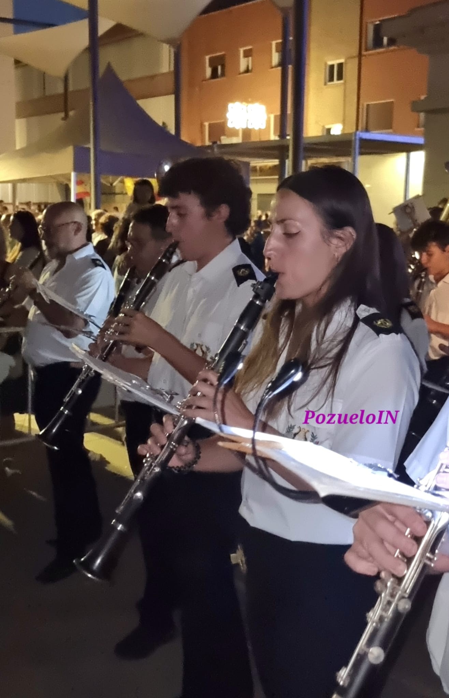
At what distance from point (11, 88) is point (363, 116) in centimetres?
1013

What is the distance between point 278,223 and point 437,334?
263 centimetres

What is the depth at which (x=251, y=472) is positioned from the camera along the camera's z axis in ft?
5.46

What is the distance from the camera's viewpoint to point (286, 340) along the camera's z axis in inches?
66.4

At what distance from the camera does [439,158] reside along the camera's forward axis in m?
7.64

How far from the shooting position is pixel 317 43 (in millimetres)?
20578

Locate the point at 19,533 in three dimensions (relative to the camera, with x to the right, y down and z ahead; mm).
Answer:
(-1177, 1061, 3996)

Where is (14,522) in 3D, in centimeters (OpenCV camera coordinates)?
(-125, 104, 416)

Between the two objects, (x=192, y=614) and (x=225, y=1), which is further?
(x=225, y=1)

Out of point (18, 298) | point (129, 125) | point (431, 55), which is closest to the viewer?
point (18, 298)

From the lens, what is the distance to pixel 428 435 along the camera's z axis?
4.33ft

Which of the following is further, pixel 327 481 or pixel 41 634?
pixel 41 634

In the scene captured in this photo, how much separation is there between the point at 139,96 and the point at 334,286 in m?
24.6

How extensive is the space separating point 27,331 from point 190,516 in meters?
1.88

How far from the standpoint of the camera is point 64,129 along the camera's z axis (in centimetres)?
1045

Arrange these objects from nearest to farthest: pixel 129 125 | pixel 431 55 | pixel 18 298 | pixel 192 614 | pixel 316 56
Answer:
pixel 192 614, pixel 18 298, pixel 431 55, pixel 129 125, pixel 316 56

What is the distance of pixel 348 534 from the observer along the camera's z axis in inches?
59.9

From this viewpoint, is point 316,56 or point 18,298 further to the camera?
point 316,56

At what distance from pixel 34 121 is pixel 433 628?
29043 millimetres

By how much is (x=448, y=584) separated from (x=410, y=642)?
6.06 feet

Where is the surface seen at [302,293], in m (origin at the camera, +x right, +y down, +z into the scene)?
(0.18, -0.12, 1.57)

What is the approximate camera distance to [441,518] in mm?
1047

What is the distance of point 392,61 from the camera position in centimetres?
1927
